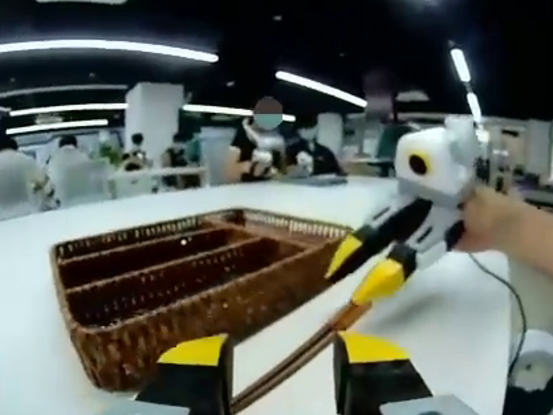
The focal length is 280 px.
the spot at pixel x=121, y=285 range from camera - 8.6 in
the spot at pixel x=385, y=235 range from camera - 10.2 in
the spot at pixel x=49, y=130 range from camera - 129.7 in
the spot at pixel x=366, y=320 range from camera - 9.4 in
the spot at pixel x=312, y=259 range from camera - 11.2 in
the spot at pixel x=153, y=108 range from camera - 144.7 in
